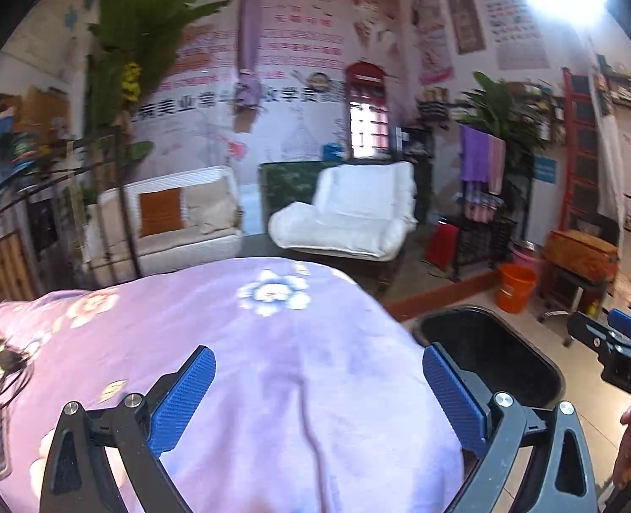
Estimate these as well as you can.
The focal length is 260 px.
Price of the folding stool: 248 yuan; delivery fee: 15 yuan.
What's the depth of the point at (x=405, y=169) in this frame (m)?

1.85 meters

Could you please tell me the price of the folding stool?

248 yuan

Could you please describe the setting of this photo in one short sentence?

It is a cluttered indoor room with seats, plants and writing on the wall.

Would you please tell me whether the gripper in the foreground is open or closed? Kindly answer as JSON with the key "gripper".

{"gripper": "open"}

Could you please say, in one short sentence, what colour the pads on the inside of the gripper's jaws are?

The pads on the gripper's jaws are blue.

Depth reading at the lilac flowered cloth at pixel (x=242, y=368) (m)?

0.31 meters

